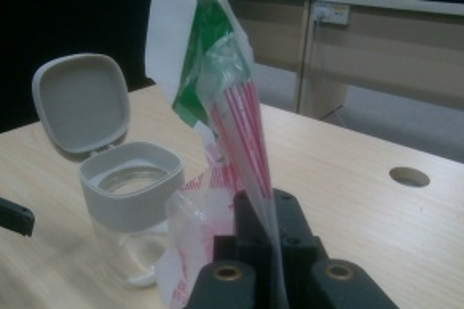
1. the lid at x=80, y=94, width
Use mm. No need to be exact.
Maybe 76 millimeters.
2. I'd like the distance from the camera to the lid at x=80, y=94. Use mm. No need to be exact.
Maybe 275 millimeters.
3. How far away does the white container at x=129, y=171 sit from the point where this was shot (mm)? No need to be exact.
About 310 millimeters from the camera.
